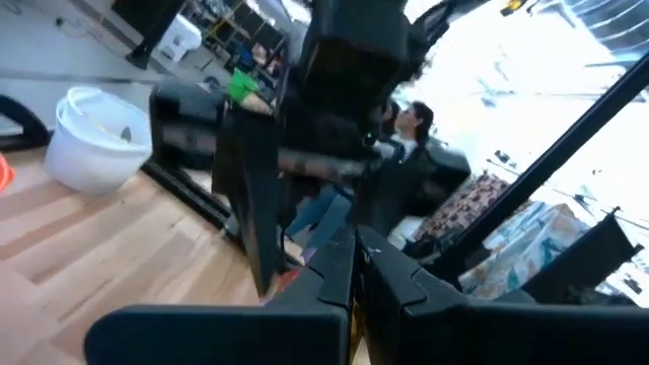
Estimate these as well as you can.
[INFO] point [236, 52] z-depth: 4882 mm
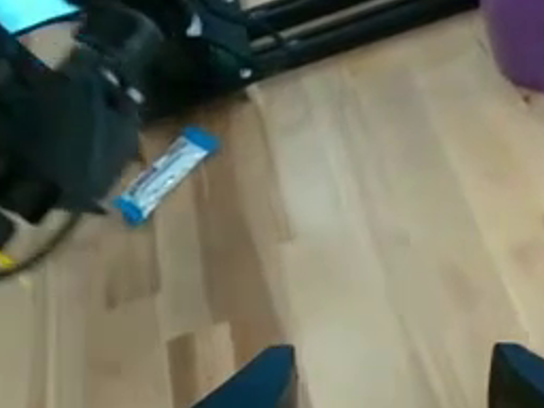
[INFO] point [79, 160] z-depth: 380 mm
